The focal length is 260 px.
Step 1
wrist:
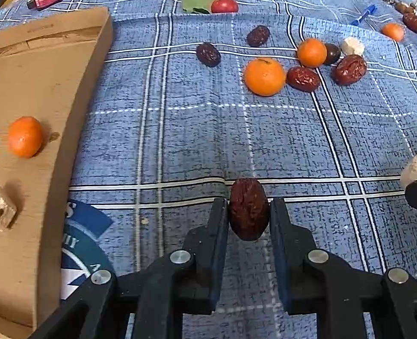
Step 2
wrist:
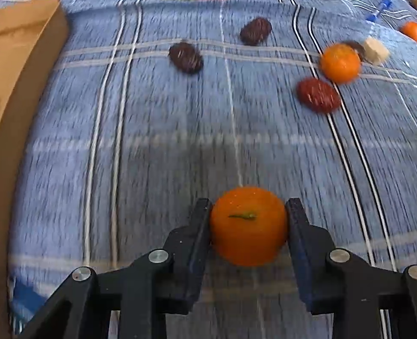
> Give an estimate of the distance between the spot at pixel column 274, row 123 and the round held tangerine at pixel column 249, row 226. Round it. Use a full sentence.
Going straight from the spot at pixel column 274, row 123 to the round held tangerine at pixel column 249, row 226 covers 0.08 m.
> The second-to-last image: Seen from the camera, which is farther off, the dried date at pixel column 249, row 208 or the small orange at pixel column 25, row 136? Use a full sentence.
Of the dried date at pixel column 249, row 208 and the small orange at pixel column 25, row 136, the more remote from the camera is the small orange.
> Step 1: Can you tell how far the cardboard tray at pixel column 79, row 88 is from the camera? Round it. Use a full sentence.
Seen from the camera, the cardboard tray at pixel column 79, row 88 lies at a depth of 0.18 m.
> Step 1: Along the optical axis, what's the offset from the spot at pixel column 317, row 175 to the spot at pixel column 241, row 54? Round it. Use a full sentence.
Along the optical axis, the spot at pixel column 241, row 54 is offset behind the spot at pixel column 317, row 175 by 0.06 m.
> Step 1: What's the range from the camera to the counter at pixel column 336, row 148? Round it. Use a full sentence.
Relative to the camera, the counter at pixel column 336, row 148 sits at a depth of 0.20 m.
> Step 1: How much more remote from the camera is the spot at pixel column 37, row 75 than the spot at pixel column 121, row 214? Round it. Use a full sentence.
The distance from the camera to the spot at pixel column 37, row 75 minus the distance to the spot at pixel column 121, row 214 comes out to 0.06 m.
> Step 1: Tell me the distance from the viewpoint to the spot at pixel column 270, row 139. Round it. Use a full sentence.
From where the picture was taken, the spot at pixel column 270, row 139 is about 0.20 m away.
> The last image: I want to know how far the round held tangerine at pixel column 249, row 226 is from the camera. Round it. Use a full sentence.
In camera coordinates, the round held tangerine at pixel column 249, row 226 has a depth of 0.10 m.
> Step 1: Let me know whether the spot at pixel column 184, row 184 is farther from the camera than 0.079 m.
Yes.
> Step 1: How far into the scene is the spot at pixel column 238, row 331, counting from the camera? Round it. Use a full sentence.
The camera depth at the spot at pixel column 238, row 331 is 0.14 m.
